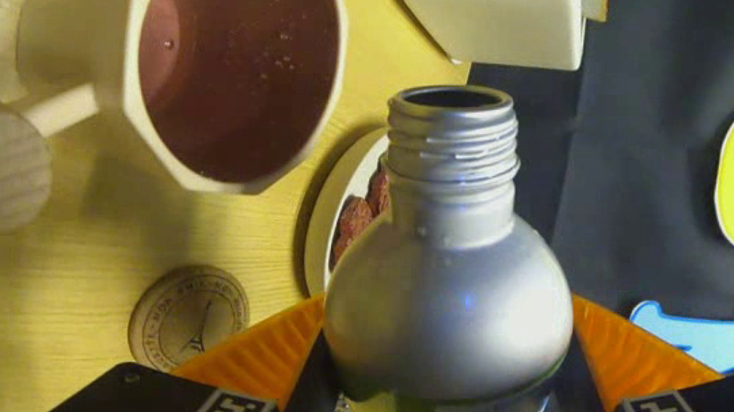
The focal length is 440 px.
**Compute the depth of the point at x=714, y=115 in camera coordinates. (in cm) Roughly is fine.**
53cm

**Say which is more distant from the camera: the point at x=715, y=305 or the point at x=390, y=4.**
the point at x=715, y=305

**Give the depth of the point at x=567, y=385 relative to the camera. (in cm) Roughly is fine.**
10cm

**Is the point at x=478, y=343 out past 4.6cm from the camera? (yes/no)**
yes

**Need depth of the point at x=330, y=229 from the camera. (in cm) Roughly is fine.**
35cm

**What distance separates the point at x=384, y=90 from the camera? (in cm) Roughly is fine.**
42cm

